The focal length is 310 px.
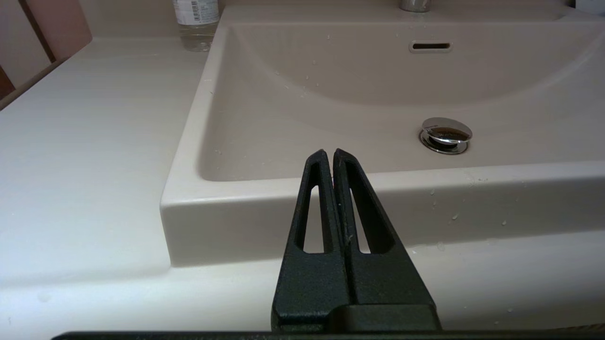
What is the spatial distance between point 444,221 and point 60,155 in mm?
330

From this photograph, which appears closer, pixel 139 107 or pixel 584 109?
pixel 139 107

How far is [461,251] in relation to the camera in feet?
0.675

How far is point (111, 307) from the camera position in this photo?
17.6cm

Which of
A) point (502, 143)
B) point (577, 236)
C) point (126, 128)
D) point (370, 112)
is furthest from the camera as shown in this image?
point (370, 112)

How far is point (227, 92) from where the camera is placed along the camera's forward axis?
0.293m

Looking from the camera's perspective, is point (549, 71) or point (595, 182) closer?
point (595, 182)

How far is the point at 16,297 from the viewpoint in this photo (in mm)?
181

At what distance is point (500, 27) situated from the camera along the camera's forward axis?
0.462m

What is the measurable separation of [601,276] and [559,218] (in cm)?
4.3

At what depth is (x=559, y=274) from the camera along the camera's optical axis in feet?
0.649

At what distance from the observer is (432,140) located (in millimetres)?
423

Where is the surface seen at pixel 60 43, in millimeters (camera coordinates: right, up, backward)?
(-420, 227, -526)

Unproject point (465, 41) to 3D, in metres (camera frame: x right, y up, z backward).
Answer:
(0.250, 0.204, -0.466)

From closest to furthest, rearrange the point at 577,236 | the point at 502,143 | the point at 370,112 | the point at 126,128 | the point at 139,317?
the point at 139,317, the point at 577,236, the point at 126,128, the point at 502,143, the point at 370,112

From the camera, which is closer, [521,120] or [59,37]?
[521,120]

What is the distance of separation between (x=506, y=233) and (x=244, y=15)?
0.435 m

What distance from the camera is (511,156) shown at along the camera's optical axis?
393 millimetres

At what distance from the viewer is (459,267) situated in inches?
7.80

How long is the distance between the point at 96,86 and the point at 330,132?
0.306m

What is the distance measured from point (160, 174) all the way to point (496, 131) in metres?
0.450

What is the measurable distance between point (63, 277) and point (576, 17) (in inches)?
28.77

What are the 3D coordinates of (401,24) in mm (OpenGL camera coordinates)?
(145, 220, -447)
